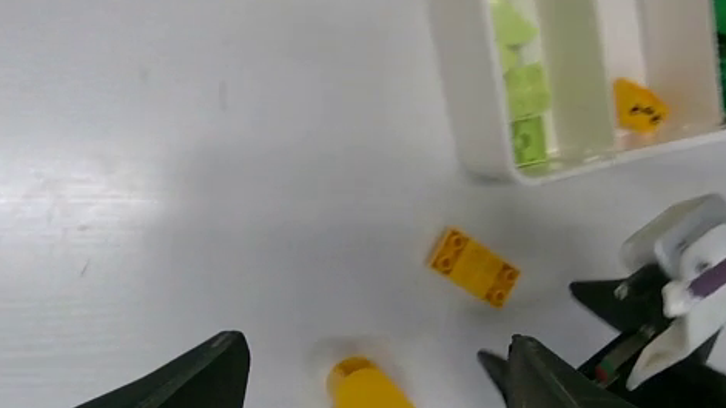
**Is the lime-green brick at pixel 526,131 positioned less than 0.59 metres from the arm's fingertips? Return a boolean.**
True

